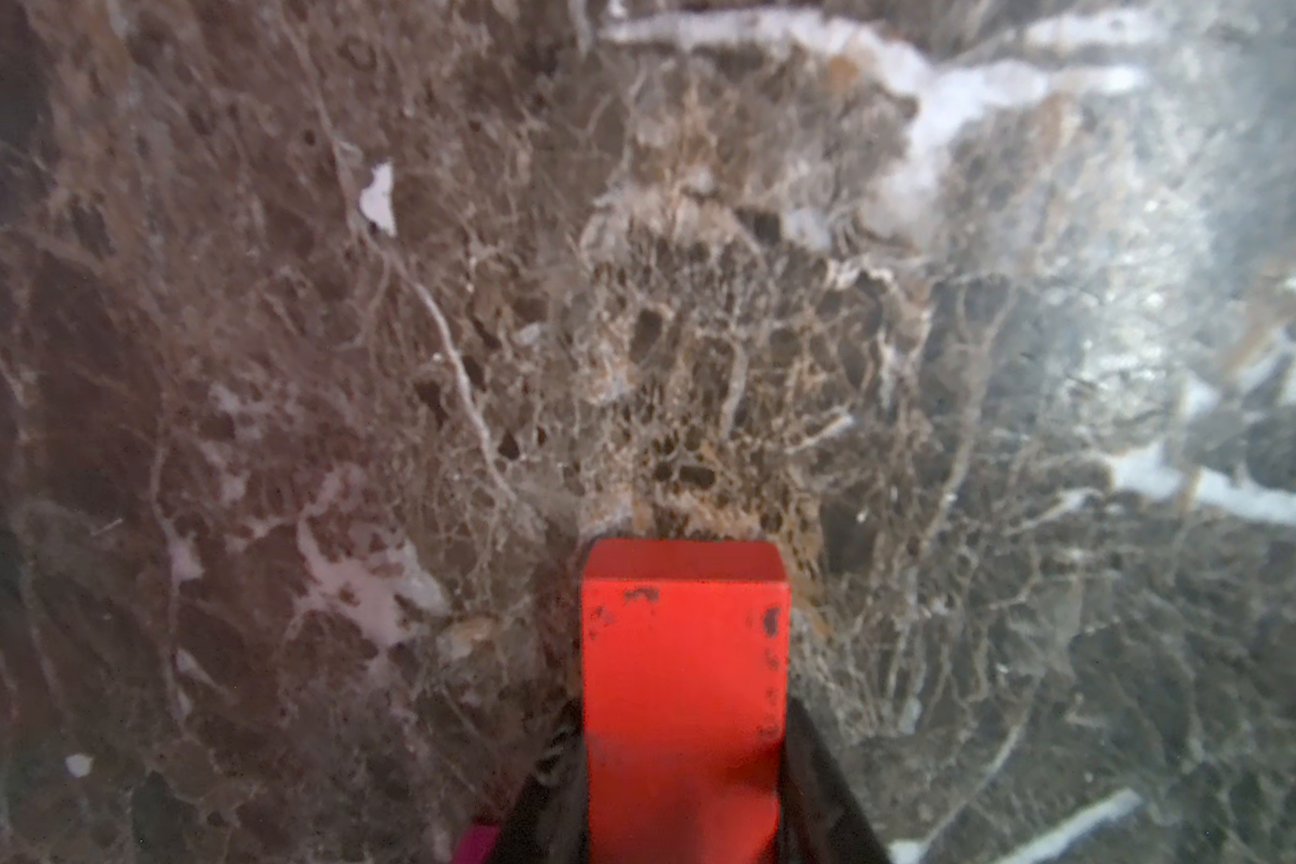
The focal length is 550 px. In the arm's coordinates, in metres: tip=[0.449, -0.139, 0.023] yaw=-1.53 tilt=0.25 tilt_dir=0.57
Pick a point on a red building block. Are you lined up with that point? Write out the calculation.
Red building block: at (682, 689)
Spot straight below the gripper: (686, 727)
Gap right in the picture ≈ 0.001 m
Gap up in the picture ≈ 0.017 m
Picture right, in the arm's axes = (cos(yaw), sin(yaw)) = (cos(-1.53), sin(-1.53)) = (0.041, -0.999)
Picture up, in the arm's axes = (-sin(yaw), cos(yaw)) = (0.999, 0.041)
Move = gap right × picture right + gap up × picture up = 0.001 × (0.041, -0.999) + 0.017 × (0.999, 0.041) = (0.017, 0.000) m
Target = tip + move = (0.449, -0.139) + (0.017, 0.000) = (0.466, -0.139) m
Distance to move = √(0.017² + 0.000²) = 0.017 m
Lined up (within 0.02 m)? 0.017 < 0.02, so yes
